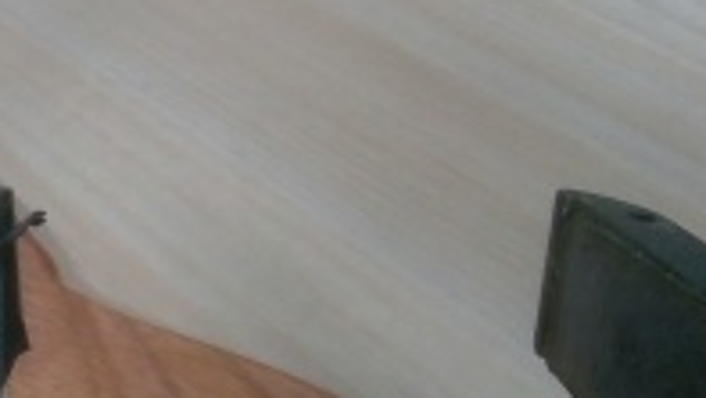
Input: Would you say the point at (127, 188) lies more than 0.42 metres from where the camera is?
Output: no
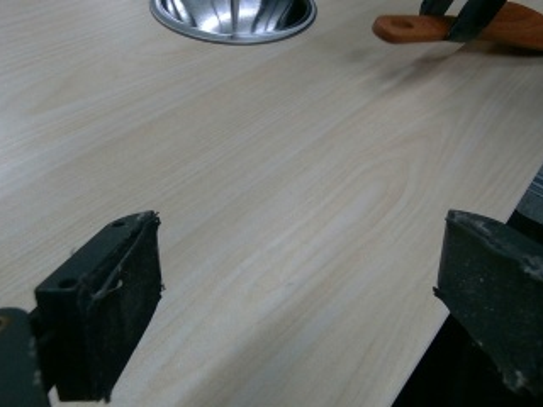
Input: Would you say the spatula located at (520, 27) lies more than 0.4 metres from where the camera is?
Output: no
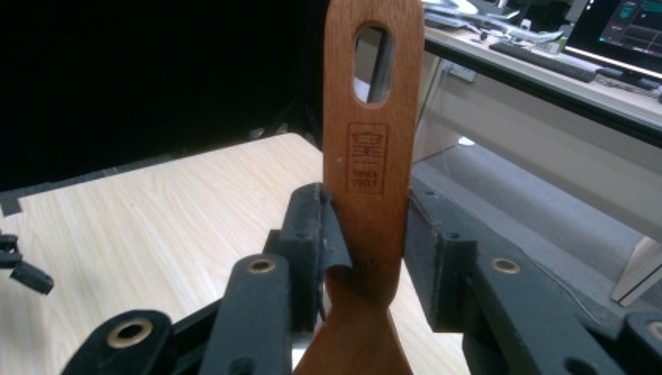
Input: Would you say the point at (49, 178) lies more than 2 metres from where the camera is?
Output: no
